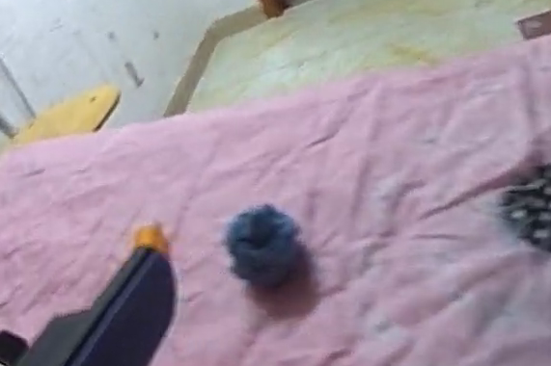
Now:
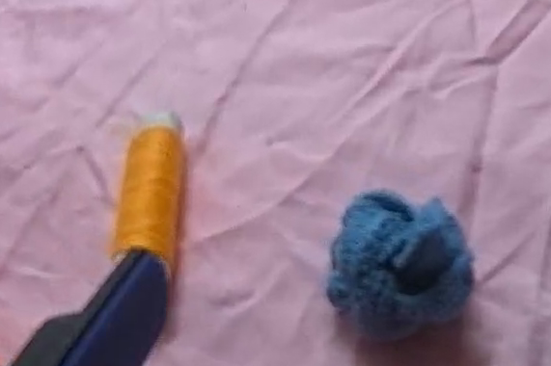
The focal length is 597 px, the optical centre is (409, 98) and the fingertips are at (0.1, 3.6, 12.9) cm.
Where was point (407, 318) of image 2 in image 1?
[262, 264]
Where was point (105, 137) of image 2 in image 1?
[123, 246]
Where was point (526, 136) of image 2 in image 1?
[340, 169]
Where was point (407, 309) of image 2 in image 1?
[259, 258]
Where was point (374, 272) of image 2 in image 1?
[239, 244]
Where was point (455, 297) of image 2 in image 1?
[287, 249]
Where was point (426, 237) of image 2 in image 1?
[259, 221]
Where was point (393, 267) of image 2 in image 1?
[245, 238]
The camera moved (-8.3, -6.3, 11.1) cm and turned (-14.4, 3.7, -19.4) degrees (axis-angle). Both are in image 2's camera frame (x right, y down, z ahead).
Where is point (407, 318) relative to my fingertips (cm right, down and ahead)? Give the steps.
Same point in image 1: (262, 264)
Lens distortion: small
Corrected for the turn = (262, 264) rotated by (14.4, -3.7, 19.4) degrees = (204, 51)
Shift in y = 51 - 318 = -267 px
Pixels from centre = 51 - 98 = -47 px
Depth = (focal length * move down - pixels from centre * move ahead) / shift = (597 * (-6.3) - (-47) * 11.1) / (-267) = (-3761.1 - (-521.7)) / (-267) = -3239.4 / (-267) = 12.1 cm
Right of the camera ~ 0.0 cm
Down from the camera ~ 4.7 cm
Offset = (right, down, depth) - fingertips = (0.0, 4.7, 12.1) - (0.1, 3.6, 12.9) = (-0.1, 1.1, -0.8) cm
Between the fingers? yes
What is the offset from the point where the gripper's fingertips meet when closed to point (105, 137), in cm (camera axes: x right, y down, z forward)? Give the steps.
Same point in image 1: (123, 246)
Lens distortion: large, but it mostly cancels out here
Corrected for the turn = (123, 246) rotated by (14.4, -3.7, 19.4) degrees = (69, -13)
Shift in y = -13 - 137 = -150 px
Pixels from centre = -13 - 98 = -111 px
Depth = (focal length * move down - pixels from centre * move ahead) / shift = (597 * (-6.3) - (-111) * 11.1) / (-150) = (-3761.1 - (-1232.1)) / (-150) = -2529 / (-150) = 16.9 cm
Right of the camera ~ -9.5 cm
Down from the camera ~ 1.2 cm
Offset = (right, down, depth) - fingertips = (-9.5, 1.2, 16.9) - (0.1, 3.6, 12.9) = (-9.6, -2.4, 4.0) cm
Between the fingers? no
